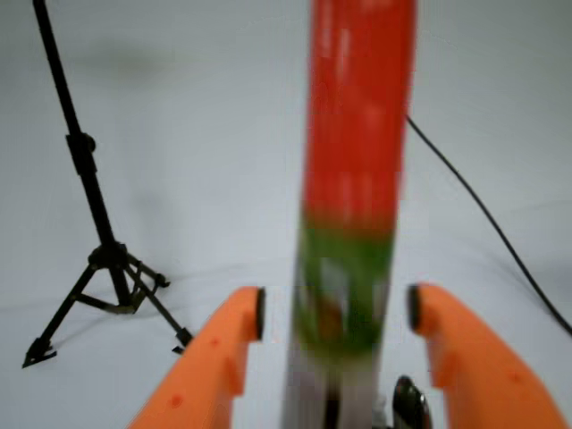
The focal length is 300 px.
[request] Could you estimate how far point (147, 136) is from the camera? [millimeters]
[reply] 410
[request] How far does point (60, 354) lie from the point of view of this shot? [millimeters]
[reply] 331
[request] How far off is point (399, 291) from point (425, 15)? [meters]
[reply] 0.412
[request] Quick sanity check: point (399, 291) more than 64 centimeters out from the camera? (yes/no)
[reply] no
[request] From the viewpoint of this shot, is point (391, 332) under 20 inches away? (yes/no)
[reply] yes
